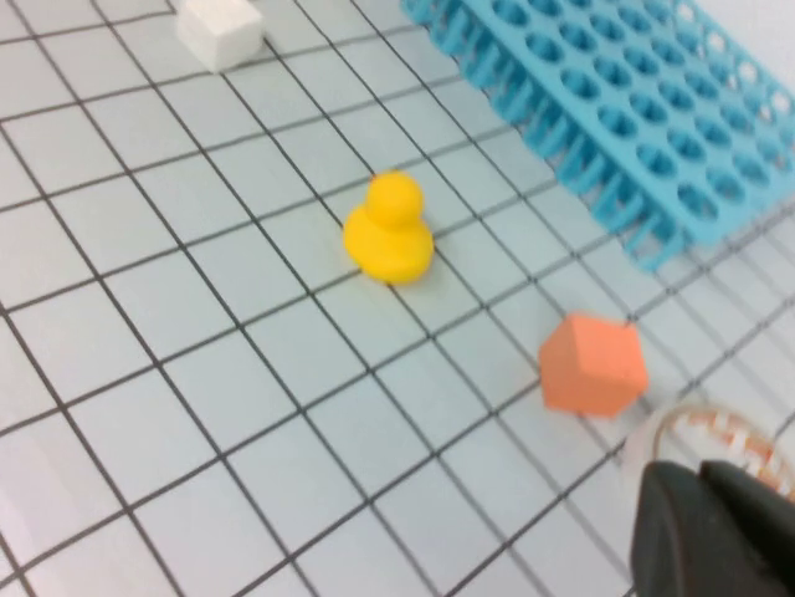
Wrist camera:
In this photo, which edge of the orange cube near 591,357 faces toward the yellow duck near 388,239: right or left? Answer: left
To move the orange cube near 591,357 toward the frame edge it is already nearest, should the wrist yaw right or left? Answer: left
